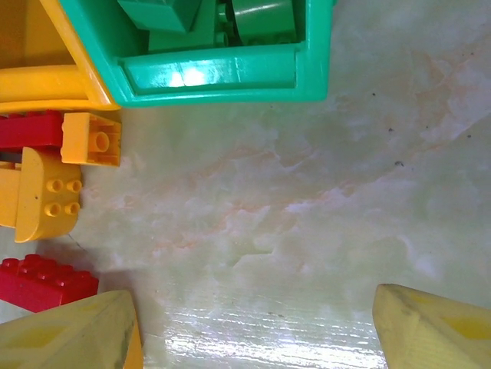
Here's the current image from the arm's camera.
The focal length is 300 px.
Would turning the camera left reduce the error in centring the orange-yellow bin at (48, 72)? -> yes
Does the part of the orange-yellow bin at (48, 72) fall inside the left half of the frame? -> yes
